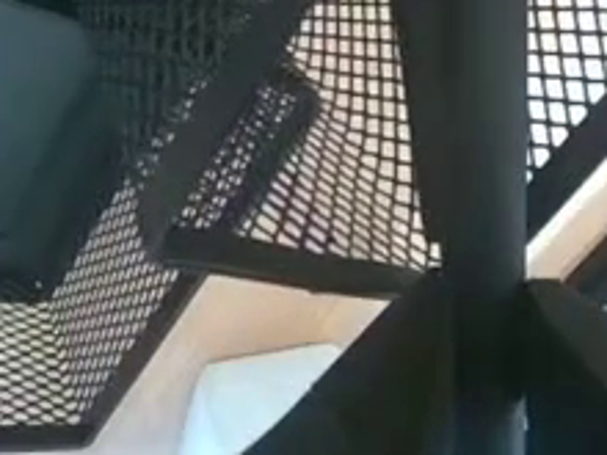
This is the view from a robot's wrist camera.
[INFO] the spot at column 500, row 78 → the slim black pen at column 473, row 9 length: 0.008 meters
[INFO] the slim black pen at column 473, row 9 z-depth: 0.095 meters
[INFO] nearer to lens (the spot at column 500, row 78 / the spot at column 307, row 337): the spot at column 500, row 78
